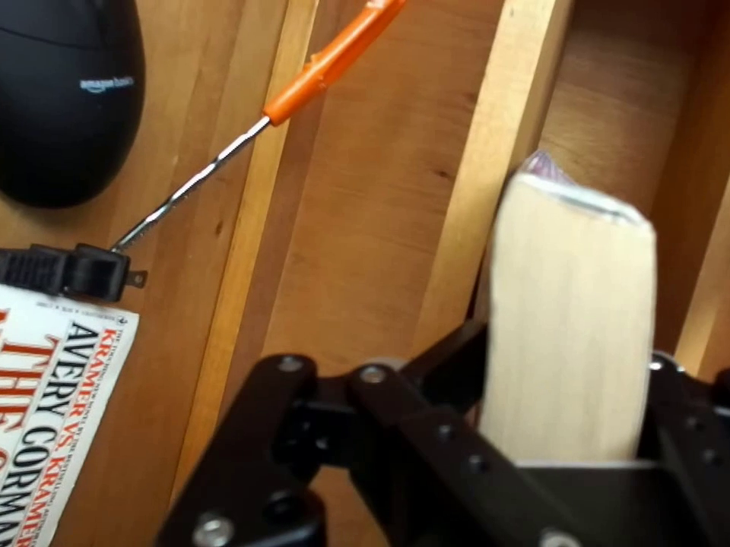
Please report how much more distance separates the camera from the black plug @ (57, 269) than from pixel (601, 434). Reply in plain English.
4.0 inches farther.

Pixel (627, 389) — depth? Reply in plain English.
It's about 4.2 inches away.

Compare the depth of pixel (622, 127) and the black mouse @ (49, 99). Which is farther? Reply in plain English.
Pixel (622, 127) is farther.

